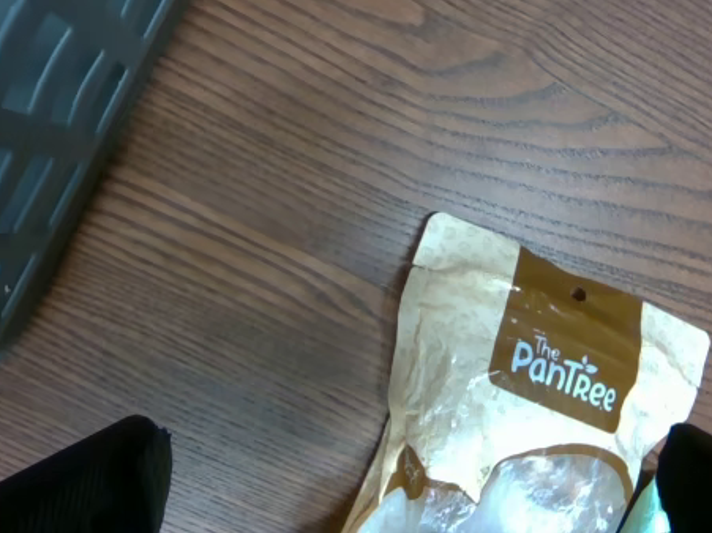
Are the gripper and the tan Pantree pouch @ 548,368 aligned to within 40 millimeters? True or false? Answer: false
Along the approach direction, how far must the gripper still advance to reach the tan Pantree pouch @ 548,368? [mm] Number only. Answer: 103
